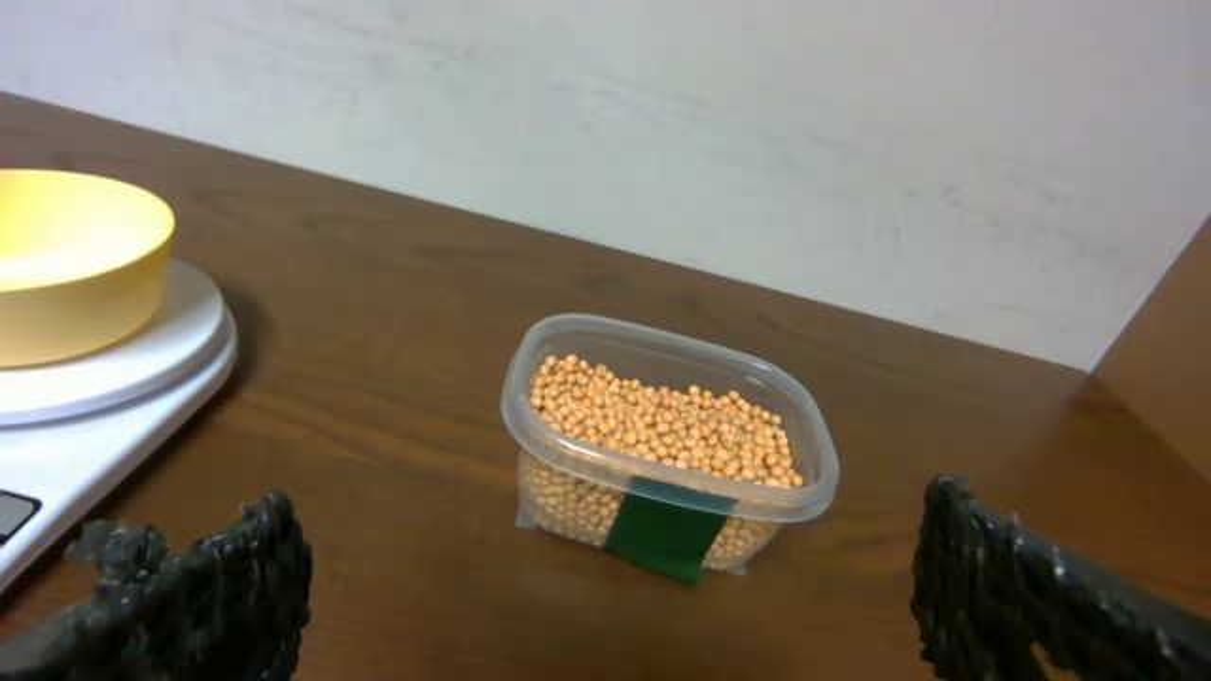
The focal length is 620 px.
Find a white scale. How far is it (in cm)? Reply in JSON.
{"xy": [95, 407], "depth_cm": 26.2}
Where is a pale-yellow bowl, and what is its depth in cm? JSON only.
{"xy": [86, 226], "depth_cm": 31.2}
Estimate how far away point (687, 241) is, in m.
0.619
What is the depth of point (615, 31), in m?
0.526
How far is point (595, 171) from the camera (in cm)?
58.7
